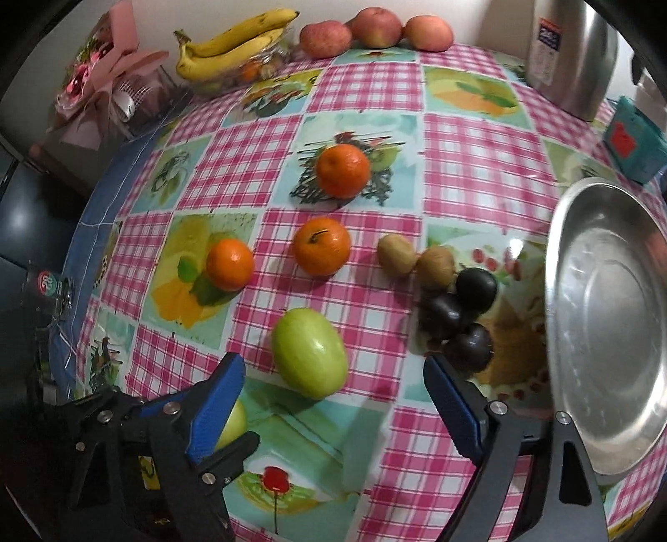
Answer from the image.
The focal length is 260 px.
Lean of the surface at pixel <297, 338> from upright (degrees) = 83
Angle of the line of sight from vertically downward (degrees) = 24
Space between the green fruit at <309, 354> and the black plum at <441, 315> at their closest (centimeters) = 4.3
